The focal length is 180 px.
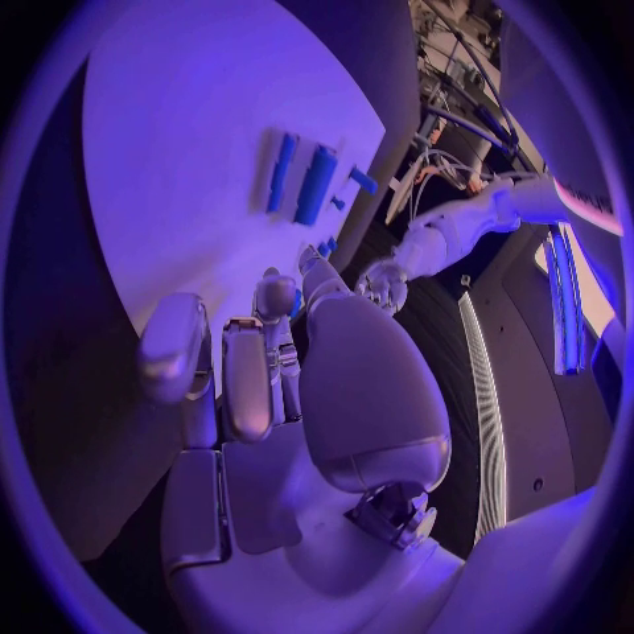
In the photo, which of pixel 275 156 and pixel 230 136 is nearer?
pixel 230 136

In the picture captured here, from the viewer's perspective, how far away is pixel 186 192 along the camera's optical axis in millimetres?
76

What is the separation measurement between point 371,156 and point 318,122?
20.7 cm

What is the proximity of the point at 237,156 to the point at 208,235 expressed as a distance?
48mm

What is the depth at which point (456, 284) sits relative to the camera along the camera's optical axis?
80.51 inches

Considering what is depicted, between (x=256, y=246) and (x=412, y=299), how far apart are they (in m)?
1.957

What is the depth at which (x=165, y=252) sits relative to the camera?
0.085 metres

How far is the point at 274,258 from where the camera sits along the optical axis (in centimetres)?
21.2

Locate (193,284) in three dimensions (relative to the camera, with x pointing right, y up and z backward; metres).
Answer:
(-0.094, 0.020, -0.121)

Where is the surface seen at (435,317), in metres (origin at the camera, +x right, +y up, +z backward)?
(1.379, -0.008, -1.709)

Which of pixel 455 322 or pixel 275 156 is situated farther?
pixel 455 322

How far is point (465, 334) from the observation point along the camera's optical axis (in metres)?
1.761

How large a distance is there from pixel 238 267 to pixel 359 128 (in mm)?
215

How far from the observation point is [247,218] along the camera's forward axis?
135 mm

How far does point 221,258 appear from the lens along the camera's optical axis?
13.4 cm

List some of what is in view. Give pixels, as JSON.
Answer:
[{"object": "board", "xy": [172, 134]}]

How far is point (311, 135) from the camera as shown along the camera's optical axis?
0.130 metres
